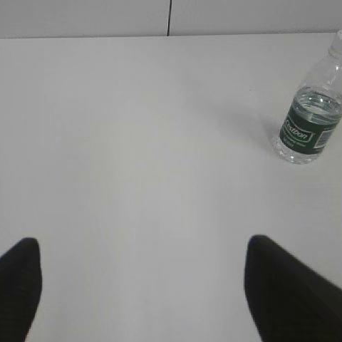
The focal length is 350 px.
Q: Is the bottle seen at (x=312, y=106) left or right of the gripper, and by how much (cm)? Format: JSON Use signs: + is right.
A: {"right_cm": 20.8}
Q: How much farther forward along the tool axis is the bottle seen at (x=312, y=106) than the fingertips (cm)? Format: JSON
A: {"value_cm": 32.1}
